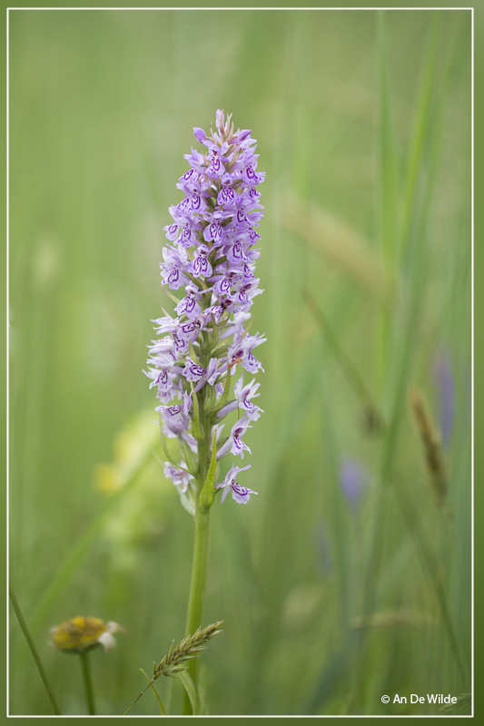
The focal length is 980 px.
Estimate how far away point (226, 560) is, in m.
0.317
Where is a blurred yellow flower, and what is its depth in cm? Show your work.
Pixel: (83, 634)
Edge pixels: (51, 637), (124, 632)
Apparent span = sqrt((124 - 51)^2 + (637 - 632)^2) = 73 px
Real span: about 2.0 cm
Distance from the camera = focal length * real span / apparent span = 980 * 2.0 / 73 = 26.8 cm
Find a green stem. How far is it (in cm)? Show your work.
Pixel: (198, 549)
Edge pixels: (190, 712), (203, 394)
Apparent span = sqrt((203 - 190)^2 + (712 - 394)^2) = 318 px
Real span: about 7.7 cm
Distance from the camera = focal length * real span / apparent span = 980 * 7.7 / 318 = 23.7 cm
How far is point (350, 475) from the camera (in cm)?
34.0
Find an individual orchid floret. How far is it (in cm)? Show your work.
Pixel: (236, 439)
Edge pixels: (220, 457), (247, 418)
Apparent span = sqrt((247 - 220)^2 + (457 - 418)^2) = 47 px
Real span: about 1.2 cm
Distance from the camera = focal length * real span / apparent span = 980 * 1.2 / 47 = 25.0 cm
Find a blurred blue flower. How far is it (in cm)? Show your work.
Pixel: (352, 481)
Edge pixels: (350, 459), (355, 511)
Apparent span = sqrt((355 - 350)^2 + (511 - 459)^2) = 52 px
Real span: about 1.8 cm
Distance from the camera = focal length * real span / apparent span = 980 * 1.8 / 52 = 33.9 cm
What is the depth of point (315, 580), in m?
0.326
